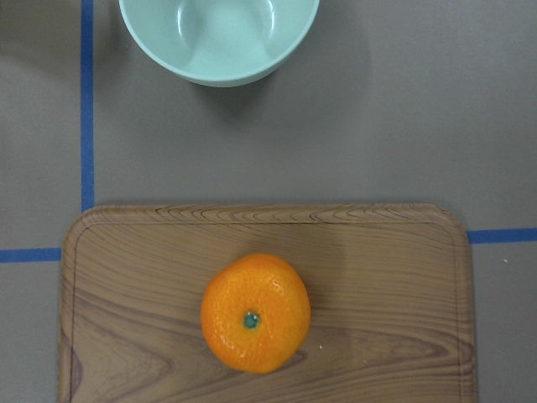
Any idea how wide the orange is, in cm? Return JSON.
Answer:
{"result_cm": 6.9}
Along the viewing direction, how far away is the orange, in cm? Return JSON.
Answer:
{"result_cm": 23.1}
